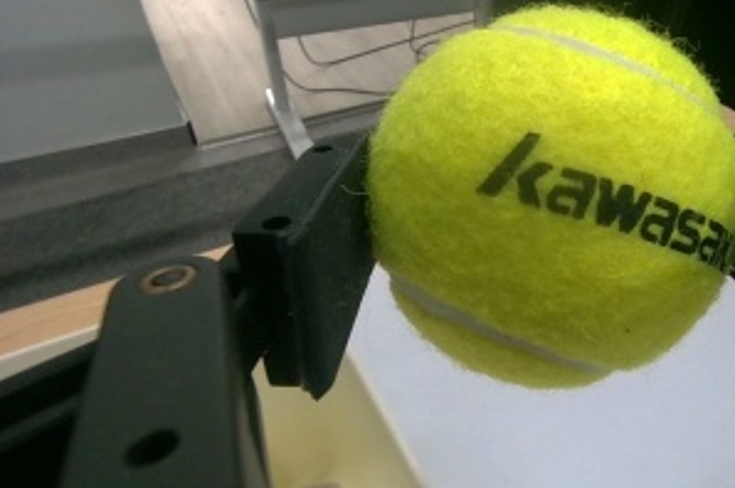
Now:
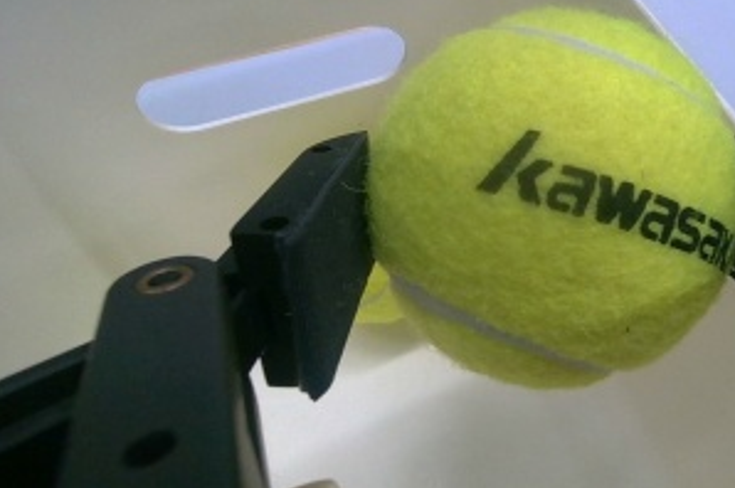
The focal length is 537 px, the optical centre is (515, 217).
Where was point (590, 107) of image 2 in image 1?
moved
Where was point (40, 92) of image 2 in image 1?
out of view
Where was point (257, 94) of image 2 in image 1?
hidden
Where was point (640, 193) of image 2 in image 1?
moved
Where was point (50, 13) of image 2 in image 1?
out of view
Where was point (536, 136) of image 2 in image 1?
moved
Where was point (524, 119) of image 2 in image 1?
moved
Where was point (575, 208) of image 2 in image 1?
moved
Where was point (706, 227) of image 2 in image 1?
on the gripper
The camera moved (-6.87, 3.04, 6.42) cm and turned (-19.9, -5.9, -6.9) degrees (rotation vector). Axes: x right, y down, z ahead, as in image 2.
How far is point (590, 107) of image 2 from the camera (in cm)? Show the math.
Same point in image 1: it moved, so can't triangulate
Depth ≈ 6.4 cm
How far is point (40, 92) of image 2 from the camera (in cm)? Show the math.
Same point in image 1: out of view, so can't triangulate
Depth ≈ 14.5 cm
